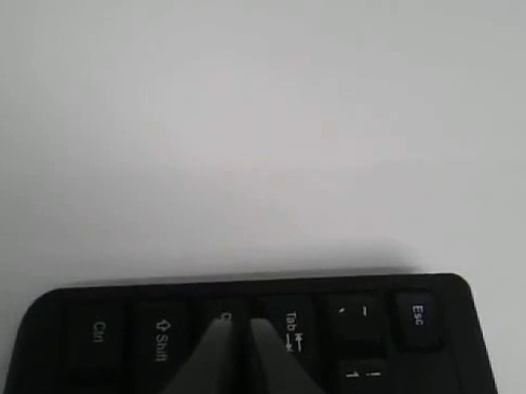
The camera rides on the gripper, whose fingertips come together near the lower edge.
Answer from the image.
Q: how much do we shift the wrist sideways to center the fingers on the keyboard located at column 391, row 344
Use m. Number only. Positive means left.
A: -0.045
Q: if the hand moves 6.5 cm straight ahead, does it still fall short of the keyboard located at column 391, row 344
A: No.
